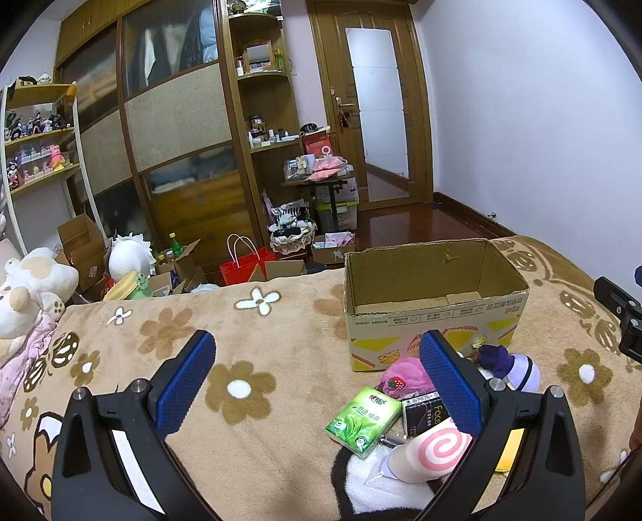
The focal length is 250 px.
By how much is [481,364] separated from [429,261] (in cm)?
18.9

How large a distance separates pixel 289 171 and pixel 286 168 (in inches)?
1.00

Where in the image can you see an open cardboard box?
(433, 305)

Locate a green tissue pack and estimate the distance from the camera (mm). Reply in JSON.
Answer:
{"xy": [363, 421], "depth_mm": 221}

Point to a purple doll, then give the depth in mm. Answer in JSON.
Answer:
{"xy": [518, 367], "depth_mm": 198}

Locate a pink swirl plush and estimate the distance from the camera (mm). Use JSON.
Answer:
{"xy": [433, 449], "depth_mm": 155}

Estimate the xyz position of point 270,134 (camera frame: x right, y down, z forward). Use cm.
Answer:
(-29.3, -78.9, 136.3)

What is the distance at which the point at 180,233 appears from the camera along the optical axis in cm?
142.7

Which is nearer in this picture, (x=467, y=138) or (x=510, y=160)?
(x=510, y=160)

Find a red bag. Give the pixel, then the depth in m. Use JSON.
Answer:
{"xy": [245, 269], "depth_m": 0.954}

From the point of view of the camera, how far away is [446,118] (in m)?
1.595

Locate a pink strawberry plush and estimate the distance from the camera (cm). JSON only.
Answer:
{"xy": [403, 379], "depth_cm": 24.1}

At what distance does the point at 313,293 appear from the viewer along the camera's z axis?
0.484m

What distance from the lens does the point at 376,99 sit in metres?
1.689

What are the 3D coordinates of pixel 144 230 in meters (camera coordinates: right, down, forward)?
(-1.197, -0.217, 1.396)

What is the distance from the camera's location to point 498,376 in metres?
0.205

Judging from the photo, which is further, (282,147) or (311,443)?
(282,147)

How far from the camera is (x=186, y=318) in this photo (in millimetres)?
469

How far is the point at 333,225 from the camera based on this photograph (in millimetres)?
1466

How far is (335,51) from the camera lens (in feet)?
4.622

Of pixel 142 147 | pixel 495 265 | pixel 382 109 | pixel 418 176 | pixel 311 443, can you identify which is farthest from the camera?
pixel 418 176

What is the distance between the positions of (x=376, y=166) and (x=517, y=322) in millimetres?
1978

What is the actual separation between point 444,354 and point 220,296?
0.519 m
